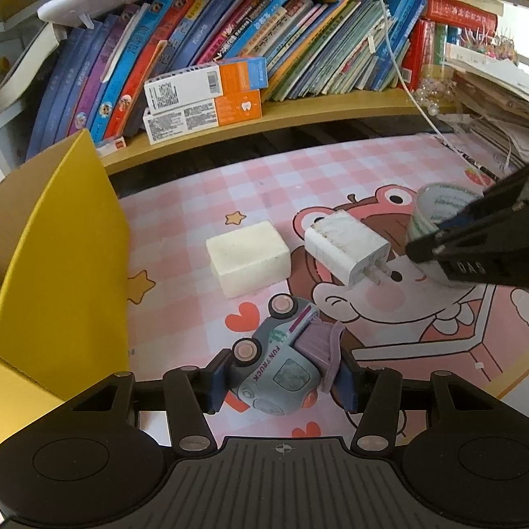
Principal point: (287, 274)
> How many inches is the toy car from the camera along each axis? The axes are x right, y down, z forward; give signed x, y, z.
(-0.1, 1.5, 5.1)
